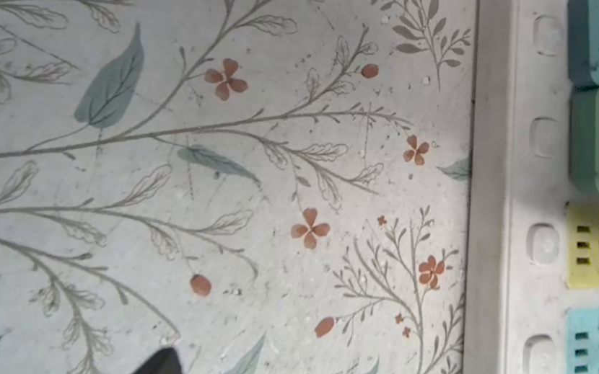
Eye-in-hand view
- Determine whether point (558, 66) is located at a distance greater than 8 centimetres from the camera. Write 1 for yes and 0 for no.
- 1
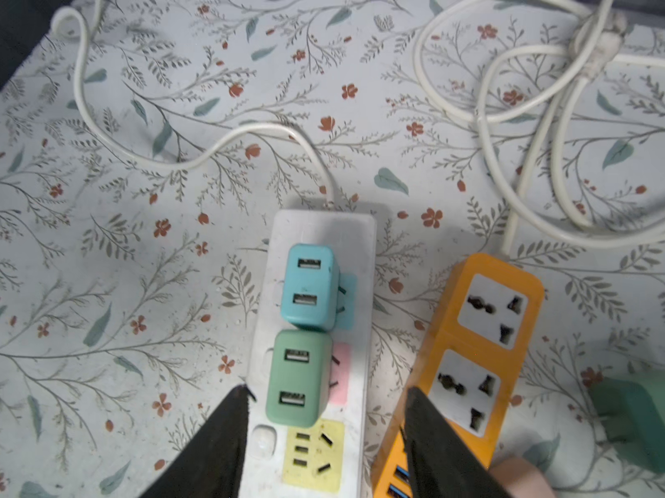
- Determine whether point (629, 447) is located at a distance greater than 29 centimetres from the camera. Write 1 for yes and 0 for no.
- 0
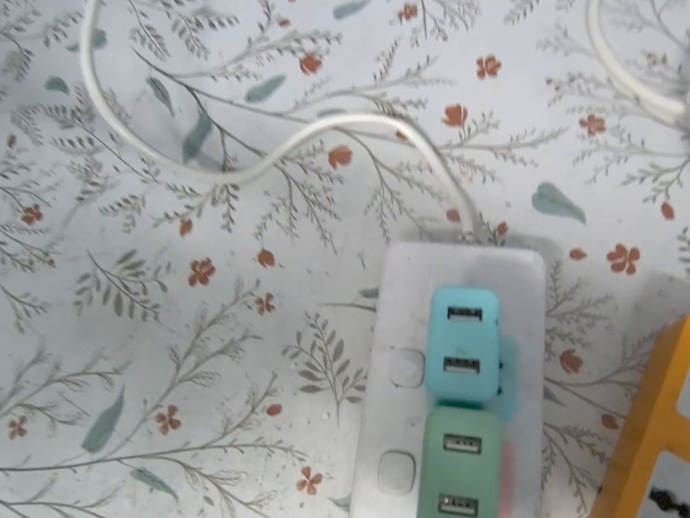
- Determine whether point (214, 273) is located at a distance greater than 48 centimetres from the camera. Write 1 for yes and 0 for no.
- 0
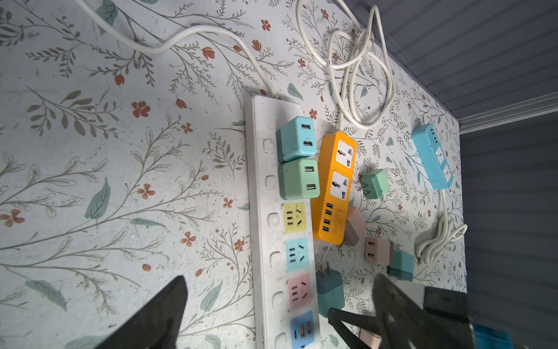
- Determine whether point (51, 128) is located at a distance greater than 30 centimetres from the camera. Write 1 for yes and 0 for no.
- 0
